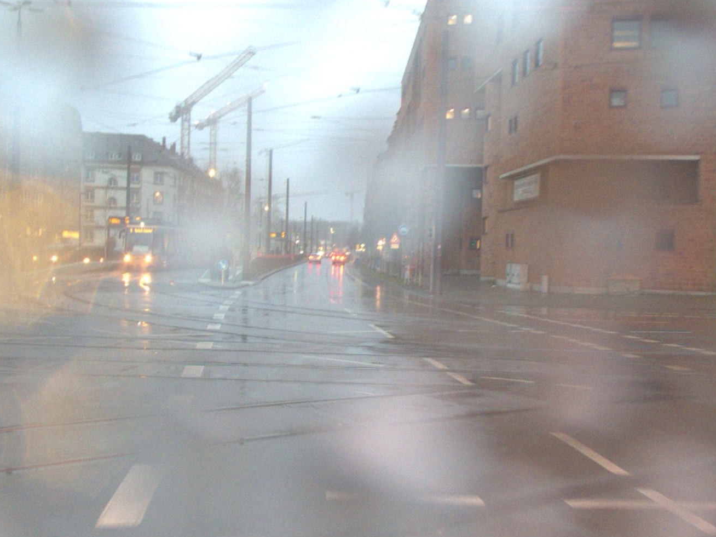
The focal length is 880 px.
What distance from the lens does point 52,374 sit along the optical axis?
11085mm

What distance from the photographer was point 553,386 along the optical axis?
435 inches

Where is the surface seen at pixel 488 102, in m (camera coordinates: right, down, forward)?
(8.78, -10.73, 59.68)

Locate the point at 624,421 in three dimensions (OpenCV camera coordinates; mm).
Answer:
(2622, 1436, 8737)

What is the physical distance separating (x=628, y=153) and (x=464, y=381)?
34706 millimetres

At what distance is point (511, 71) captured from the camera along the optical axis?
53742 mm

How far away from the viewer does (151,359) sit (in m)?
12.8

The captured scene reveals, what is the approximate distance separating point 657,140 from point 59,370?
37.2m

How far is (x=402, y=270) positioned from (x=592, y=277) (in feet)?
60.3

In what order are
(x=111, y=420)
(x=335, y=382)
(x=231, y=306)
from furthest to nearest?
(x=231, y=306) > (x=335, y=382) > (x=111, y=420)

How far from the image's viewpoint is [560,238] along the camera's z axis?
4406 centimetres

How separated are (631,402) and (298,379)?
408 cm

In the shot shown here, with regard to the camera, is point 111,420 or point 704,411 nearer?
point 111,420

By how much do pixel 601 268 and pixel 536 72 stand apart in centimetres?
1135

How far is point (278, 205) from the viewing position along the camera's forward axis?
121ft

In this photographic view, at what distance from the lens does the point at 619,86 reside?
43349 millimetres

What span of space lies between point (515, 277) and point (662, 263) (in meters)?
9.15

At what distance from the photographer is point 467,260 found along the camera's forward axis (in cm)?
7349

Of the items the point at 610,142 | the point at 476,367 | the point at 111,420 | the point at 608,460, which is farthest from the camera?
the point at 610,142

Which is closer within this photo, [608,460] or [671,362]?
[608,460]

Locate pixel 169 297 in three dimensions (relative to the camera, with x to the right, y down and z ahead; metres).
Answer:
(-7.76, 1.14, 36.30)

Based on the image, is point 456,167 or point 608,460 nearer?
point 608,460

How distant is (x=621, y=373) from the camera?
12.4m
